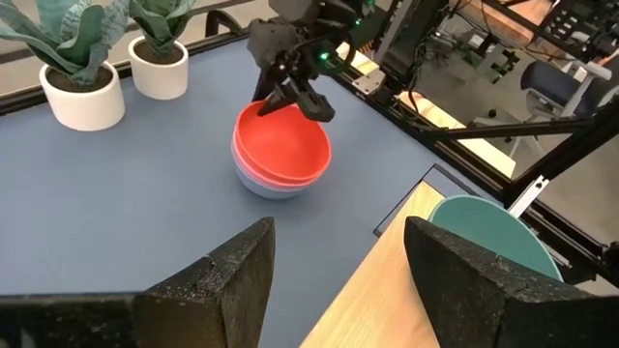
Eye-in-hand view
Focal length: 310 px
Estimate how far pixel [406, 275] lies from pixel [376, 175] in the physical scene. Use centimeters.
~31.8cm
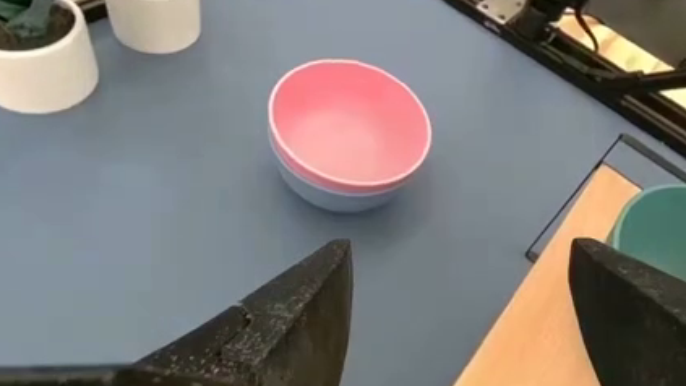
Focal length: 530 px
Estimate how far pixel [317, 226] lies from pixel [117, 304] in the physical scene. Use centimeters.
~17.8cm
